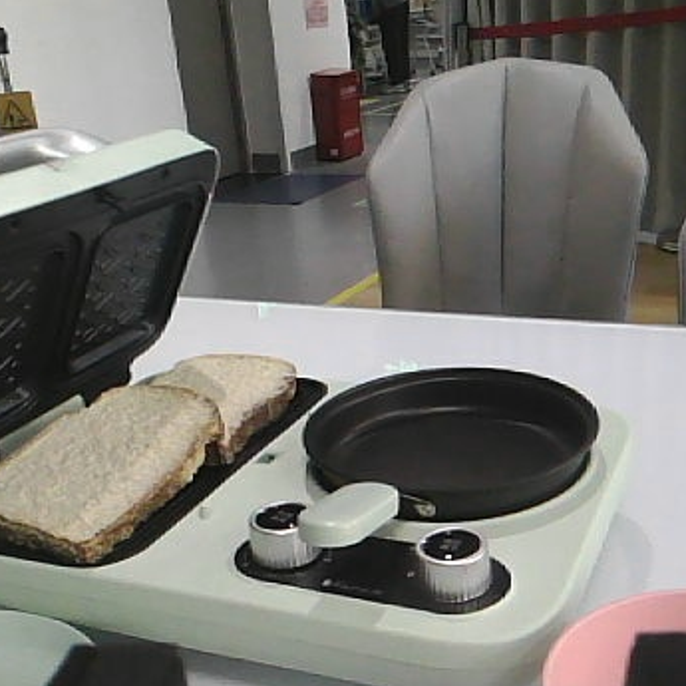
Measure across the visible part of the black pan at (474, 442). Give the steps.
Real span ~ 15.5 cm
Edges: (305, 444), (591, 444)
Span in the image = 591 - 305 = 286 px
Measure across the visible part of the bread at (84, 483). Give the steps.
Real span ~ 13.3 cm
Edges: (8, 537), (208, 399)
Span in the image = sqrt((208 - 8)**2 + (537 - 399)**2) = 243 px
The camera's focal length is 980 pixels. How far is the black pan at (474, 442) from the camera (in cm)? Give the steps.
Distance = focal length * real span / span in the image = 980 * 15.5 / 286 = 53.1 cm
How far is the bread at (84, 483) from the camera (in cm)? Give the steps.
Distance = focal length * real span / span in the image = 980 * 13.3 / 243 = 53.6 cm
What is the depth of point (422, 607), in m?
0.42
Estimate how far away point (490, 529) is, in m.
0.47
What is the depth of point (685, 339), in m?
0.86
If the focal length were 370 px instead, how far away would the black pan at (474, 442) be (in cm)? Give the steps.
Distance = focal length * real span / span in the image = 370 * 15.5 / 286 = 20.1 cm
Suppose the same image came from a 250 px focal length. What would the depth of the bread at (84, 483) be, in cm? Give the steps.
Distance = focal length * real span / span in the image = 250 * 13.3 / 243 = 13.7 cm
